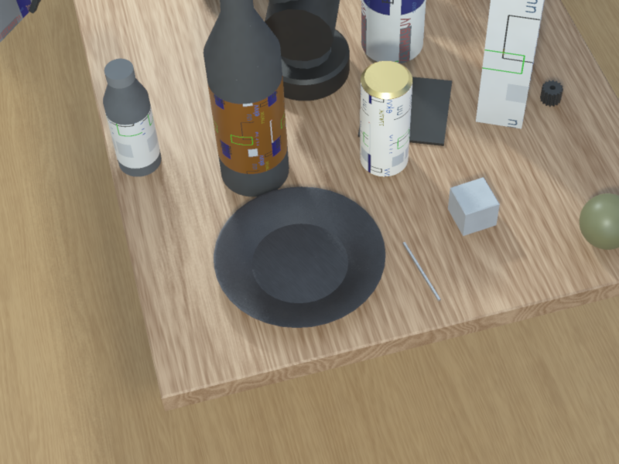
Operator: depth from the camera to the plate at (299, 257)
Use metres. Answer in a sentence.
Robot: From where the picture was taken, the plate at (299, 257) is about 1.23 m away.
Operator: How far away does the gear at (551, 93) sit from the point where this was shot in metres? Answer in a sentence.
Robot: The range from the camera to the gear at (551, 93) is 1.33 m.
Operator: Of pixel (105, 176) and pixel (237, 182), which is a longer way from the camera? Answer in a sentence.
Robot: Of pixel (105, 176) and pixel (237, 182), the one sitting further away is pixel (105, 176).
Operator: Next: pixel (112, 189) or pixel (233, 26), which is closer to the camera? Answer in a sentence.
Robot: When pixel (112, 189) and pixel (233, 26) are compared by distance to the camera, the closer is pixel (233, 26).
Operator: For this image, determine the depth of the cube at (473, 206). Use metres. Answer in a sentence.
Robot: The distance between the lens and the cube at (473, 206) is 1.22 m.
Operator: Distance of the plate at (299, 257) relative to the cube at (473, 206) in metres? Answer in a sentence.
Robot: distance from the cube at (473, 206) to the plate at (299, 257) is roughly 0.19 m
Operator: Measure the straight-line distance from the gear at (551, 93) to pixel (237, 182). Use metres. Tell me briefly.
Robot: Straight-line distance, the gear at (551, 93) to pixel (237, 182): 0.37 m.
